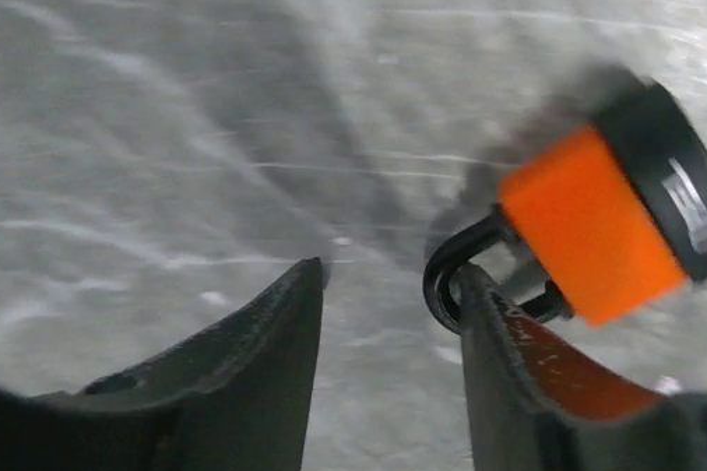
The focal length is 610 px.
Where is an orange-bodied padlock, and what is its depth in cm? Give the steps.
Position in the image: (616, 206)
Edge pixels: (531, 162), (616, 317)
Span in the image = sqrt((616 - 531)^2 + (317 - 162)^2) = 177 px
Physical span: about 4.0 cm
Depth = focal length * physical span / span in the image = 610 * 4.0 / 177 = 13.8 cm
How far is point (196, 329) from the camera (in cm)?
15.9
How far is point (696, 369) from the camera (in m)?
0.173
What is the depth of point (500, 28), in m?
0.131
